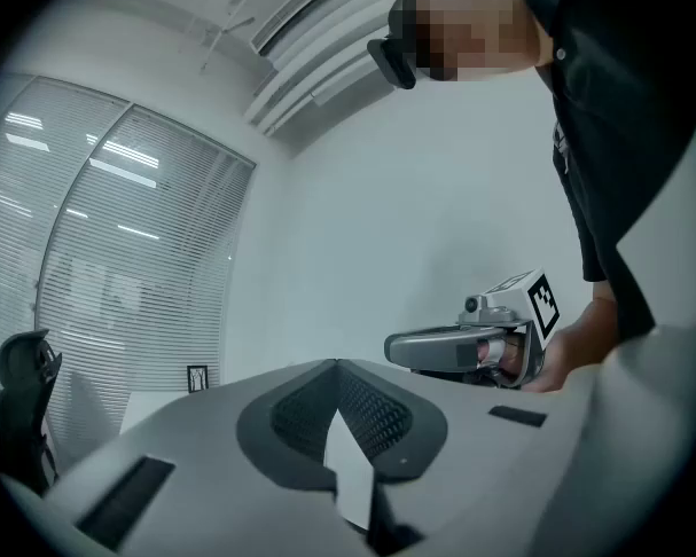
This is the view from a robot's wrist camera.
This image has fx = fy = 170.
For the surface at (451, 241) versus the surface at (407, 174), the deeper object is the surface at (407, 174).
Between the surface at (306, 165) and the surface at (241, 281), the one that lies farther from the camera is the surface at (306, 165).
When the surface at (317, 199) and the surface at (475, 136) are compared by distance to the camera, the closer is the surface at (475, 136).
